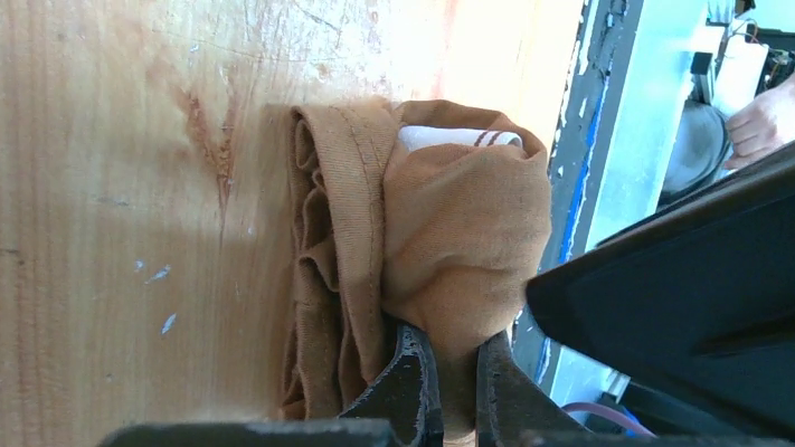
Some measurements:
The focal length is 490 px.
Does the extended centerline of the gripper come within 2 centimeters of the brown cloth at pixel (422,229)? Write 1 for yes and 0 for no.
0

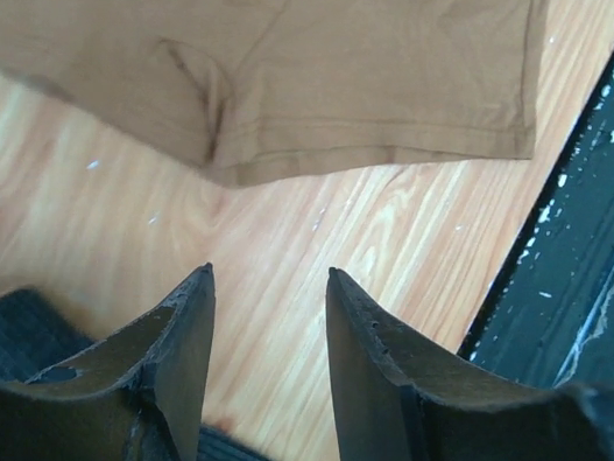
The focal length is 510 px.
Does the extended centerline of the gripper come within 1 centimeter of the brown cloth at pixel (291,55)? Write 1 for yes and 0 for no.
0

